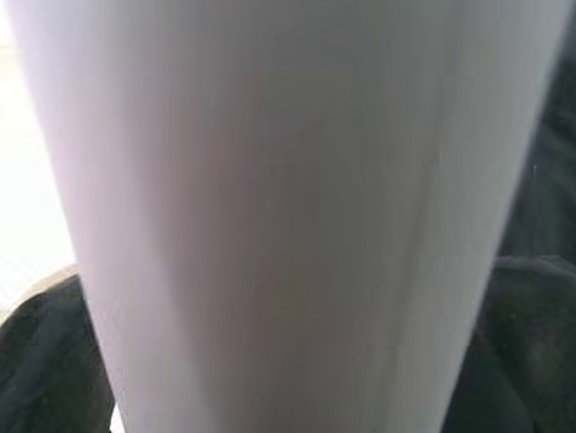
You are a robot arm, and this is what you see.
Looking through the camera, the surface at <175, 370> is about 5.6 cm away.
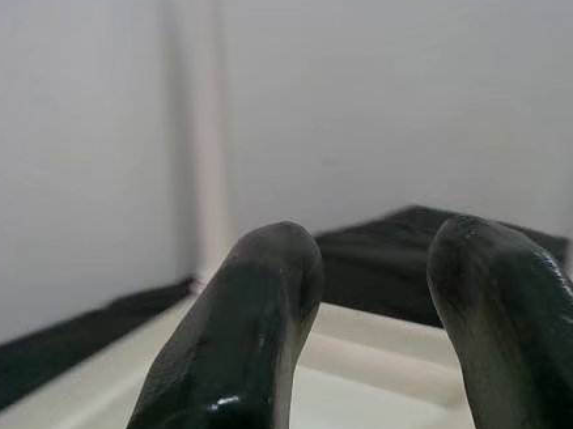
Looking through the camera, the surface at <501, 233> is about 8.3 cm away.
